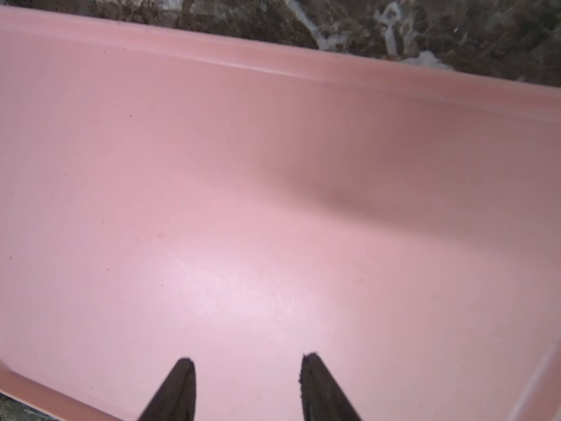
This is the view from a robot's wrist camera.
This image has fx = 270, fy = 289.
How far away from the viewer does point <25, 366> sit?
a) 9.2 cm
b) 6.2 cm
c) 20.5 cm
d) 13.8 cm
c
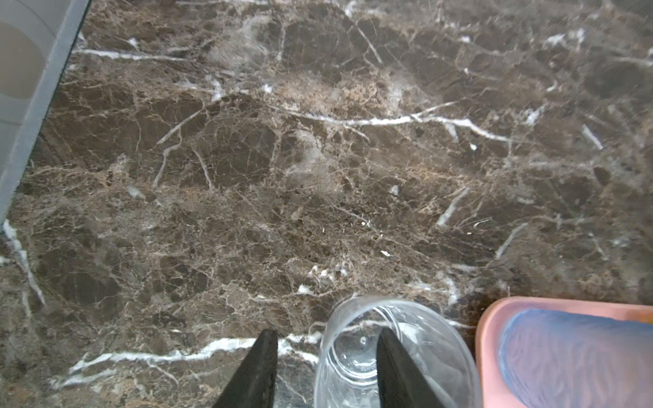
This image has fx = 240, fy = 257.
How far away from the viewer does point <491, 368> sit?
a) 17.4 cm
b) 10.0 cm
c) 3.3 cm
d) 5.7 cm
a
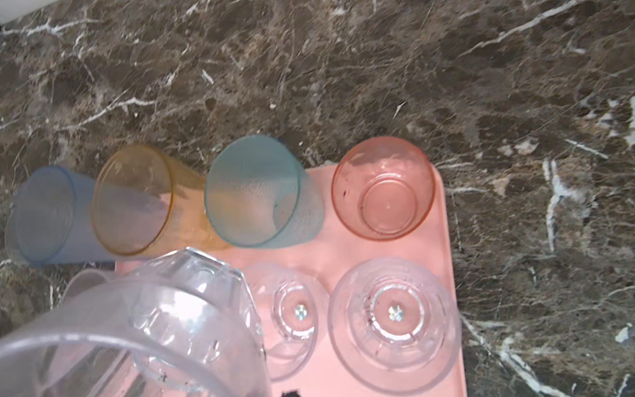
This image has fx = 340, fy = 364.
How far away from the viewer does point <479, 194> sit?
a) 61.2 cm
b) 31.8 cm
b
